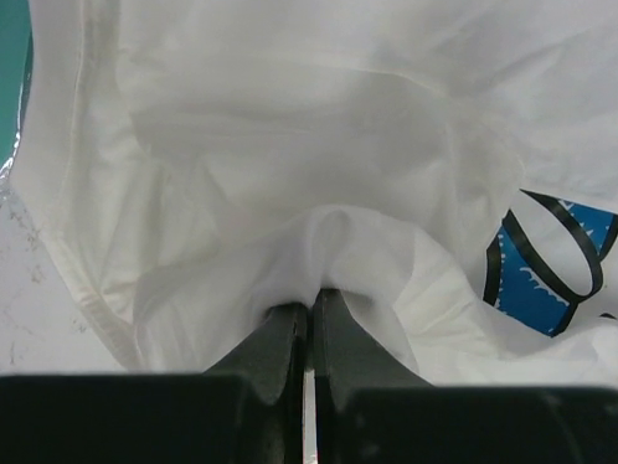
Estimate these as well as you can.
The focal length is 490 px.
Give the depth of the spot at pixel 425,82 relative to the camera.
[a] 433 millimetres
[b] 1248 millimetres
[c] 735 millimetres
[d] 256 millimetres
d
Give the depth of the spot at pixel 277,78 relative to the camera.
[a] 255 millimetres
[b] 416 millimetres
a
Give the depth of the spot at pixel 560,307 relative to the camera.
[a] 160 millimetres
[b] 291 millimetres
b
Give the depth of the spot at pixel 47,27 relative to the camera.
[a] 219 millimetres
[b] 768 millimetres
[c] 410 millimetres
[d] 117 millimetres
a
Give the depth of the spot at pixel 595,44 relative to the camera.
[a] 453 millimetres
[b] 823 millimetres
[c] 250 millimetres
c
